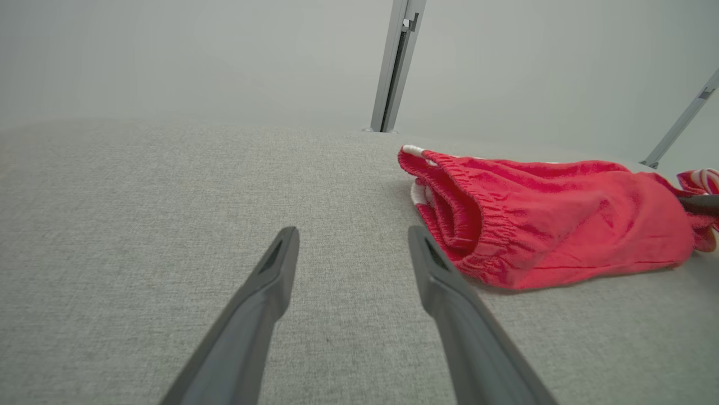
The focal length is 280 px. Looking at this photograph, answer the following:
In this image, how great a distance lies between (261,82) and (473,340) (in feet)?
2.231

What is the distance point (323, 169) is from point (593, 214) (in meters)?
0.228

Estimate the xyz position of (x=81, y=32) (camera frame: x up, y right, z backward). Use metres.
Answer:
(0.323, -0.548, -0.518)

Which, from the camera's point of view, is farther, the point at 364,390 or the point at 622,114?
the point at 622,114

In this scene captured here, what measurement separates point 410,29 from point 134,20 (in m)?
0.560

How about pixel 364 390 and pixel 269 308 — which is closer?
pixel 269 308

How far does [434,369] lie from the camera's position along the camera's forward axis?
0.457 feet

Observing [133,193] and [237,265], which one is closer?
[237,265]

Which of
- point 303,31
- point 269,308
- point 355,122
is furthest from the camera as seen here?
point 355,122

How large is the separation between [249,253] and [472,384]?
0.503ft

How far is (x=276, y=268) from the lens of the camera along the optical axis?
0.083 m

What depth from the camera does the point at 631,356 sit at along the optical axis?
15.8 centimetres

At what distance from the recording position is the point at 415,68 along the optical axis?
2.174ft

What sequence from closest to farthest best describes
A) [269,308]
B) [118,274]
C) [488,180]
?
[269,308], [118,274], [488,180]

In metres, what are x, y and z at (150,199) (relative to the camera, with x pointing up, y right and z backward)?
(-0.003, -0.156, -0.208)

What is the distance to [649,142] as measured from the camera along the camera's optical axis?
897 mm

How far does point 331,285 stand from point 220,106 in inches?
24.68

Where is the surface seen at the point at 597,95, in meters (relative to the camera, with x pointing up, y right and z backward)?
(0.281, 0.681, -0.758)

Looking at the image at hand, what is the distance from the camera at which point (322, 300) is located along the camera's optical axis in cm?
15.9

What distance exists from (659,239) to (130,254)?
0.389 meters

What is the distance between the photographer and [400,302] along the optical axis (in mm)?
165

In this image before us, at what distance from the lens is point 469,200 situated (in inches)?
7.48

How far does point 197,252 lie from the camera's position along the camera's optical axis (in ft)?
0.569
